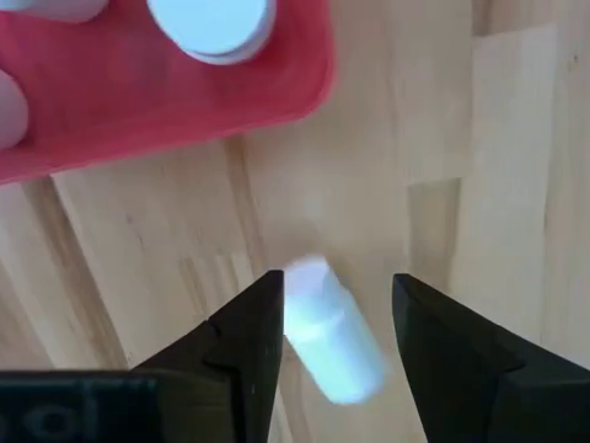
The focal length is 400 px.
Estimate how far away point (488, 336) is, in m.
0.07
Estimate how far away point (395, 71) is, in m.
0.20
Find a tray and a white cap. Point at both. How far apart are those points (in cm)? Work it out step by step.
Tray: at (128, 100), depth ≈ 19.4 cm
White cap: at (219, 31), depth ≈ 12.1 cm
Offset across the image ≈ 6.1 cm
Depth offset = 19.4 - 12.1 = 7.3 cm
Distance = √(offset across the image² + depth offset²) = √(6.1² + 7.3²) = 9.5 cm
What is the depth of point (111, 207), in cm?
21.3
